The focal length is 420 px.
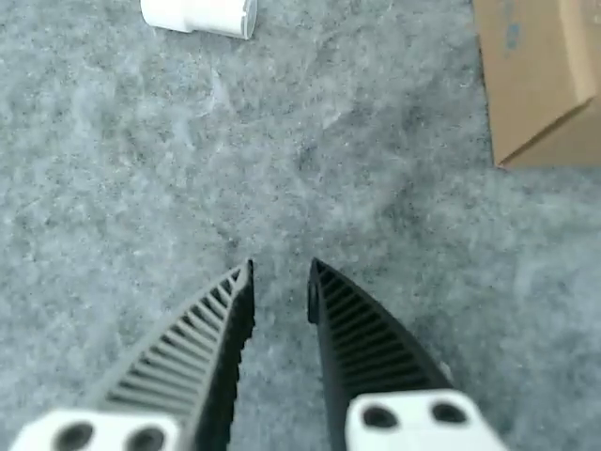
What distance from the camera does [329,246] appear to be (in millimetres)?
147

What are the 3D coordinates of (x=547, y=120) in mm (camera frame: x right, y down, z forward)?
(67, -30, 116)

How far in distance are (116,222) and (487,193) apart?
13.2cm

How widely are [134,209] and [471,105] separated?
12.8cm

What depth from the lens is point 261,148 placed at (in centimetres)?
15.6

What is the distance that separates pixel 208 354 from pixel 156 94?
0.365ft

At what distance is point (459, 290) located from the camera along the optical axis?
0.463 ft

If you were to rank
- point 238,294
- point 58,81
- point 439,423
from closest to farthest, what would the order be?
1. point 439,423
2. point 238,294
3. point 58,81

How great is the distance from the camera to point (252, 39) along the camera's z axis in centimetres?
16.6

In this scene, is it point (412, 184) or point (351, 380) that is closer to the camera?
point (351, 380)

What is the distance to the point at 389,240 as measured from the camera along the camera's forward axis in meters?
0.146

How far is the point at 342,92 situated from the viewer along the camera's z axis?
0.159 metres

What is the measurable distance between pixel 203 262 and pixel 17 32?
127 mm

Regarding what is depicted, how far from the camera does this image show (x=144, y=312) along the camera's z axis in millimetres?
146

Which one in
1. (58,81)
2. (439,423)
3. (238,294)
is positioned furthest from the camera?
(58,81)

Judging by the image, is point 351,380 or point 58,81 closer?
point 351,380

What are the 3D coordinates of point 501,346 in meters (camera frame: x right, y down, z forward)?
(0.065, 0.037, 0.137)

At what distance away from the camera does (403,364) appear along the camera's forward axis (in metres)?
0.094

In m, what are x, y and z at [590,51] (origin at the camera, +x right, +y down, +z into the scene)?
(0.072, -0.045, 0.105)

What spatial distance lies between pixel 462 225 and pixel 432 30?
3.01 inches

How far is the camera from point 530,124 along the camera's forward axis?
12.5 cm

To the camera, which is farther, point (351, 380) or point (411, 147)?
point (411, 147)

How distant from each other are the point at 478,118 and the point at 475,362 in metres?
0.085
